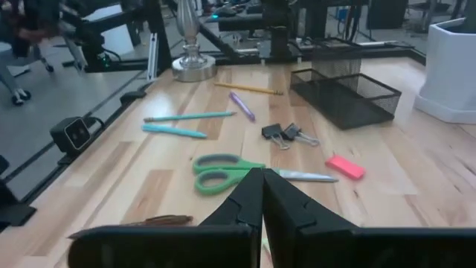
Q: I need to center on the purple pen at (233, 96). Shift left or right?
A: Should be left.
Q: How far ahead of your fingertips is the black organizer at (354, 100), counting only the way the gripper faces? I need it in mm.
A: I'd say 303 millimetres.
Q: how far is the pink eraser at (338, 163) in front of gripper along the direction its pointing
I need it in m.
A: 0.201 metres in the pointing direction.
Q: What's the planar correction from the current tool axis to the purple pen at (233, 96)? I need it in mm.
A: Shift 20 millimetres left and 52 millimetres down.
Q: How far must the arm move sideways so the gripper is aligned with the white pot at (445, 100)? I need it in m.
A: Something like 0.330 metres right.
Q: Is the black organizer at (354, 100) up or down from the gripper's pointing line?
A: The gripper should go down.
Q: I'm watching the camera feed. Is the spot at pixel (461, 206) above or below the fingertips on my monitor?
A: In the image, the spot at pixel (461, 206) is below the fingertips.
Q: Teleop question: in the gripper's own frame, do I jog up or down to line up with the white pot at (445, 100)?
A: Shift down.
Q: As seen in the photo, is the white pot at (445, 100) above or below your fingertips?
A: In the photo, the white pot at (445, 100) is above the fingertips.
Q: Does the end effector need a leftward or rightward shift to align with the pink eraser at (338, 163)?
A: Hmm, right.
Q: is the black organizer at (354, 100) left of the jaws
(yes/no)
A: No
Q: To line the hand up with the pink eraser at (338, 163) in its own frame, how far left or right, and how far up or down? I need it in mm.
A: It's 127 millimetres right and 97 millimetres down.
